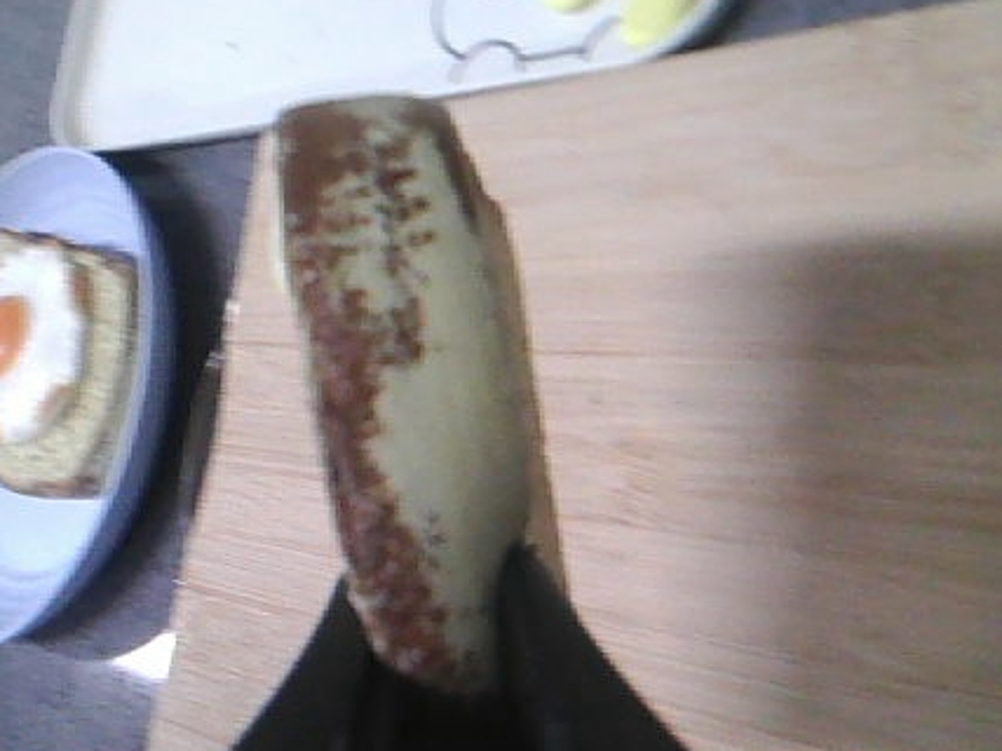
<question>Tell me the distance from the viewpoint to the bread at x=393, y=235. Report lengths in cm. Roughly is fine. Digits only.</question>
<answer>10</answer>
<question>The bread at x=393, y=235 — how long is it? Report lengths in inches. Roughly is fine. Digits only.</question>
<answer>2</answer>
